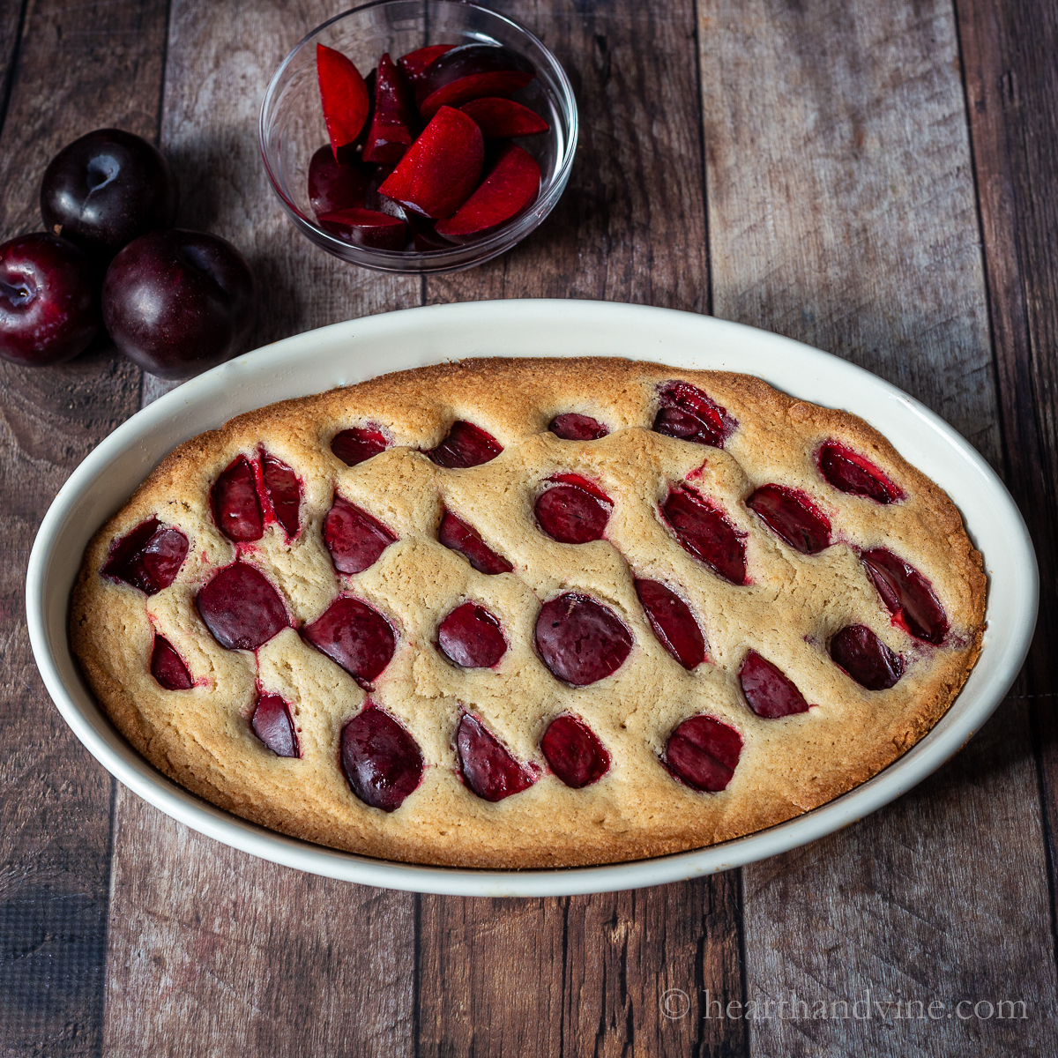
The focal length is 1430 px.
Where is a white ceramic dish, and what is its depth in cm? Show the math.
Location: (529, 338)
Edges: (33, 552), (1025, 545)
Apparent size = √((1025 - 33)² + (552 - 545)²) = 992 px
Real size ≈ 33.2 cm
Depth = focal length · real size / apparent size = 1430 · 33.2 / 992 = 47.9 cm
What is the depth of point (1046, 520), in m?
0.520
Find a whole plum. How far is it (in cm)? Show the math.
Location: (178, 301)
Edges: (102, 316), (253, 287)
Apparent size = √((253 - 102)² + (316 - 287)²) = 154 px
Real size ≈ 5.3 cm
Depth = focal length · real size / apparent size = 1430 · 5.3 / 154 = 49.2 cm
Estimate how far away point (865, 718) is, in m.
0.455
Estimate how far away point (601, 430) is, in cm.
49.4
